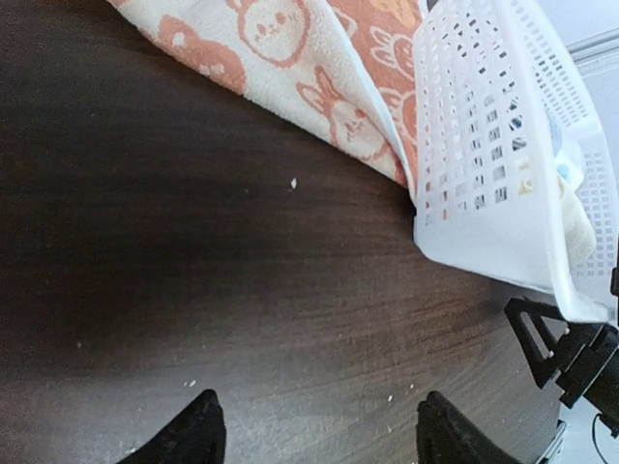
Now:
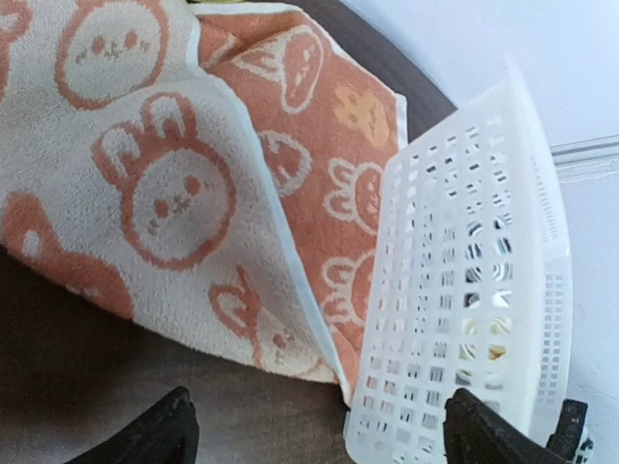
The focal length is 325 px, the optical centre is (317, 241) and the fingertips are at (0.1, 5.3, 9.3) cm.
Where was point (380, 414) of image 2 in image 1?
[440, 188]
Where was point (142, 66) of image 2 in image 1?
out of view
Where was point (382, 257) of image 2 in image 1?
[422, 96]
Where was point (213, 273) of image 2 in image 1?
[298, 75]
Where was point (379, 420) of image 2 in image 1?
[440, 192]
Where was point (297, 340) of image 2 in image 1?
[363, 129]
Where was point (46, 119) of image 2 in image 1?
out of view
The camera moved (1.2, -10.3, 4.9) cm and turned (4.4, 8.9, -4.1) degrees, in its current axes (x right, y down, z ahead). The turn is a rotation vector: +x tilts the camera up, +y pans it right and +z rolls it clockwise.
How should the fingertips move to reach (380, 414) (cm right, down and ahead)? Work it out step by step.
Match in image 1: (440, 188)
Lens distortion: too large to triangulate
Estimated depth ≈ 15.3 cm
Right of the camera ≈ 3.3 cm
Down from the camera ≈ 9.1 cm
Offset = (right, down, depth) - fingertips = (3.3, 9.1, 15.3) - (0.1, 5.3, 9.3) = (3.2, 3.8, 6.0) cm
Between the fingers? no
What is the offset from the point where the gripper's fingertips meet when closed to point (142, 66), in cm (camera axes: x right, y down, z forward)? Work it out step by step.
Match in image 1: out of view, so can't triangulate
Estimated depth ≈ 10.4 cm
Right of the camera ≈ -7.0 cm
Down from the camera ≈ -7.0 cm
Offset = (right, down, depth) - fingertips = (-7.0, -7.0, 10.4) - (0.1, 5.3, 9.3) = (-7.1, -12.3, 1.1) cm
Between the fingers? no
